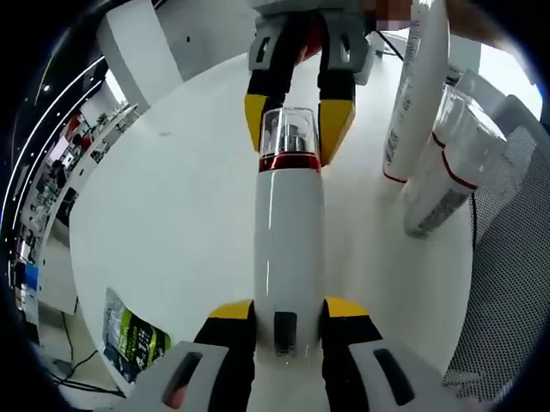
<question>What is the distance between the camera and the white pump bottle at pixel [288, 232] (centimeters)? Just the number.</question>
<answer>9.2</answer>
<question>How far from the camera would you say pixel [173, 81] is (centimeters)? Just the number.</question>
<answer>171.0</answer>
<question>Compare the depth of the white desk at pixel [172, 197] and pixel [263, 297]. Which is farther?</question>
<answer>white desk at pixel [172, 197]</answer>
